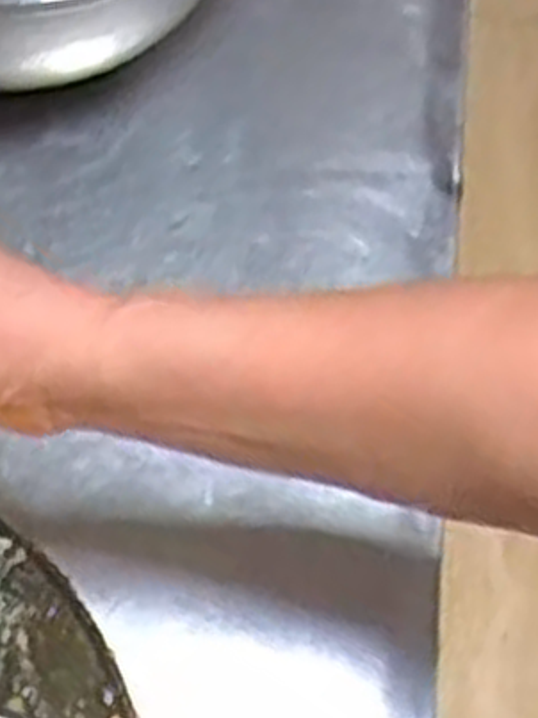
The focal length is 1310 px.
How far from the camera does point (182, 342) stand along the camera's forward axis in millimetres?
447

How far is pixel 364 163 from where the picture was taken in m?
0.747

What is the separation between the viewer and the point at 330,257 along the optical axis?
2.348ft

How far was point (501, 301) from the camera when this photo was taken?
444 mm

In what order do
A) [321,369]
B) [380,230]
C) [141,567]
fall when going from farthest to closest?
1. [380,230]
2. [141,567]
3. [321,369]

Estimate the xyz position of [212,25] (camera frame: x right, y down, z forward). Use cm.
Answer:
(-3.5, -20.7, 79.9)

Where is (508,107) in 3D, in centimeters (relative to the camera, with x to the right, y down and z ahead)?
(33.1, -35.0, 182.5)

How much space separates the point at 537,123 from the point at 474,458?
57.54 inches

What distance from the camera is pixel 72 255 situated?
712mm

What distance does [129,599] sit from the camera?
0.624m

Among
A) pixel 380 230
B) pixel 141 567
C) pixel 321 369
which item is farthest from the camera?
pixel 380 230

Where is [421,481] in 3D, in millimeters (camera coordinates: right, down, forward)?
(52, 42, 454)

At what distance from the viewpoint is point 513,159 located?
1.833m

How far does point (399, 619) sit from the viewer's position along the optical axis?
627mm

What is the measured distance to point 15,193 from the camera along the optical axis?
72.6 centimetres

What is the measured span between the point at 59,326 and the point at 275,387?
0.257 ft

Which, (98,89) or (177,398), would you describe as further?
(98,89)

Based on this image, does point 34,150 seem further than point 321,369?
Yes

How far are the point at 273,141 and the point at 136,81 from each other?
96 mm

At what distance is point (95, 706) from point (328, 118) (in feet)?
1.296

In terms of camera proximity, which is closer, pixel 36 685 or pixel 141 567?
pixel 36 685

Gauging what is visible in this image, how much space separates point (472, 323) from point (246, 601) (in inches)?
9.45

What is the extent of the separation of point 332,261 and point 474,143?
1166 mm
